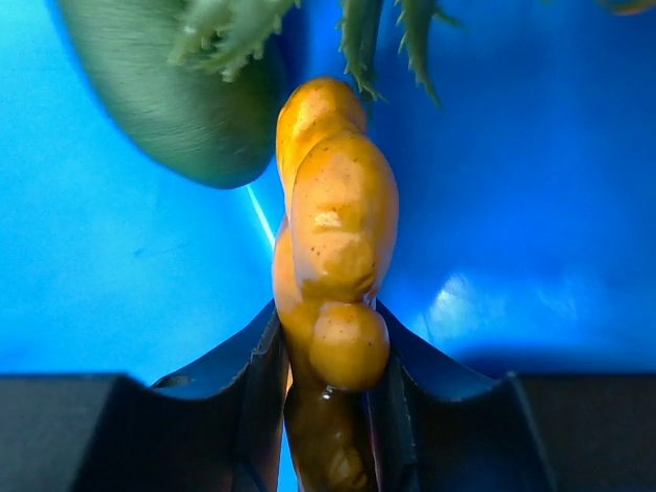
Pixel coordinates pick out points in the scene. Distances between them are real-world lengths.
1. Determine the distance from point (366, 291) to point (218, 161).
2.8 in
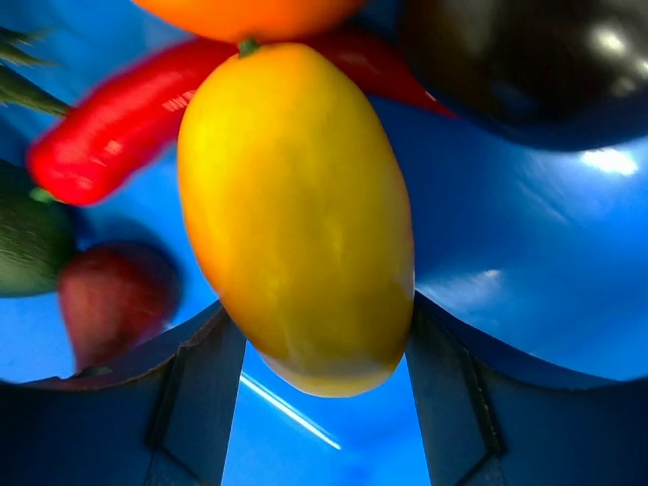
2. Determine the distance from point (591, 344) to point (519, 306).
1.0 in
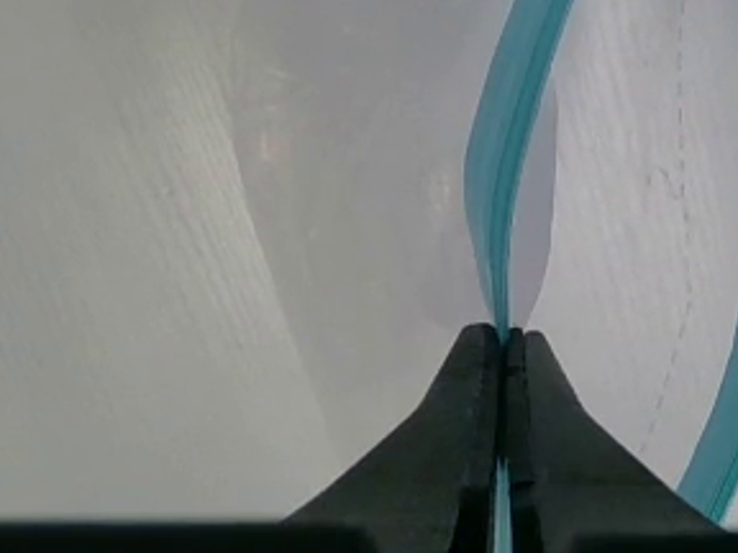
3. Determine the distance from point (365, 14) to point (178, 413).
5.5 in
